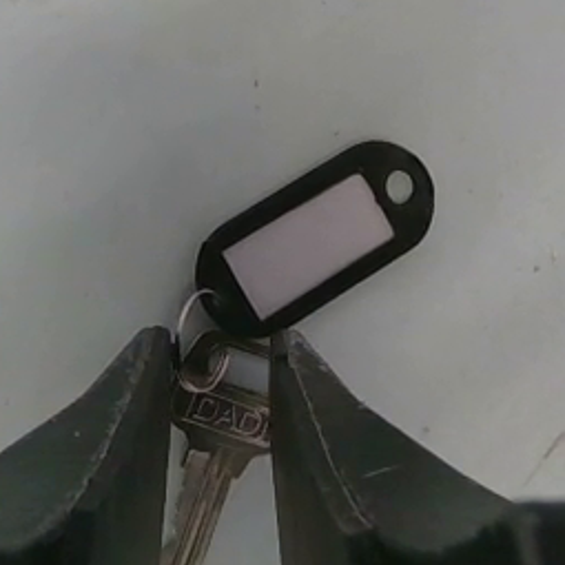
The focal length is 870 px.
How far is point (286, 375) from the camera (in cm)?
12.1
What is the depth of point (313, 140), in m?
0.16
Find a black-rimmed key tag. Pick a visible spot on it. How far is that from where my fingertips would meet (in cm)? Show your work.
Where the fingertips would meet: at (218, 349), depth ≈ 14.9 cm
Black-rimmed key tag: at (306, 244), depth ≈ 15.6 cm
Ahead = object depth - fingertip depth = 15.6 - 14.9 = 0.7 cm
Right of the fingertips ≈ 1.6 cm
Down from the fingertips ≈ -1.8 cm
Distance = sqrt(ahead^2 + right^2 + down^2) = sqrt(0.7^2 + 1.6^2 + (-1.8)^2) = 2.5 cm
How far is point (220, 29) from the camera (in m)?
0.15
